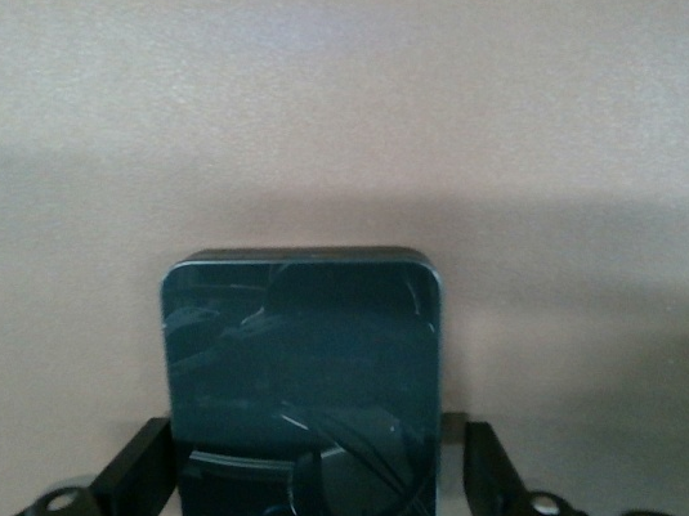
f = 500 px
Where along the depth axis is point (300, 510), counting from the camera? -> 13.7 cm
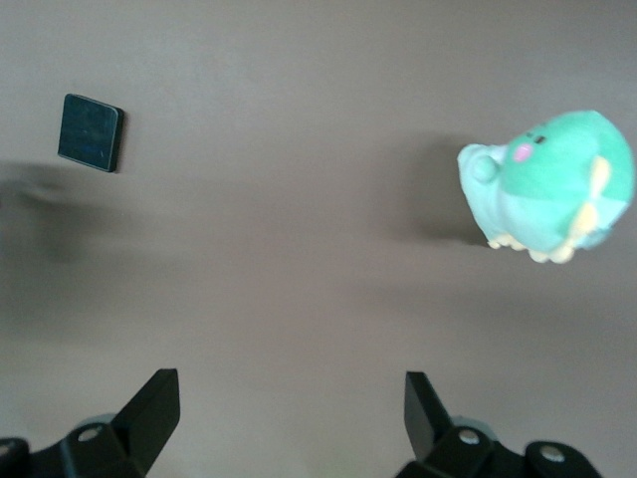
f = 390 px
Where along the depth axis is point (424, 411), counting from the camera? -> 11.9 cm
